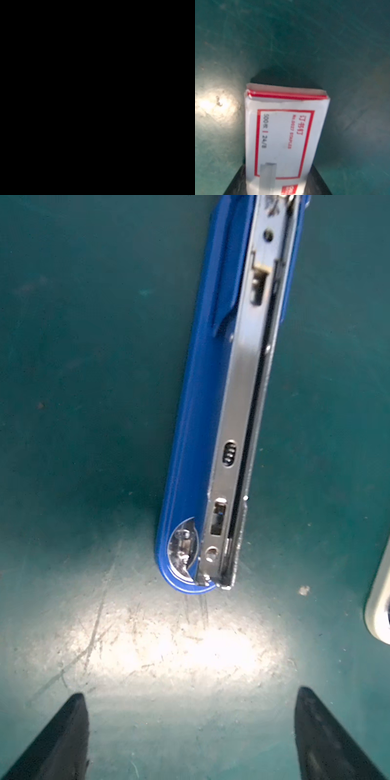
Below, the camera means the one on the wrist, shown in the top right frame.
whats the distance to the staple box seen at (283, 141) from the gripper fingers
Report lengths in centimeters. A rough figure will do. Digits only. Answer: 4
